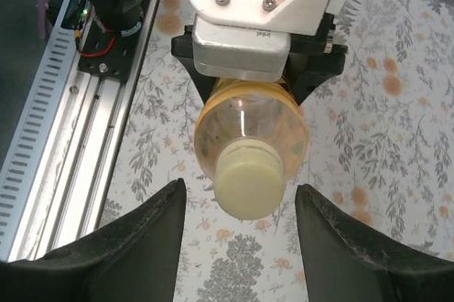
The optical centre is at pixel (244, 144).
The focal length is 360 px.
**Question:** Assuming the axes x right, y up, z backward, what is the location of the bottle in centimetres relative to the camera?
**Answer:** (0.4, 0.7, -17.5)

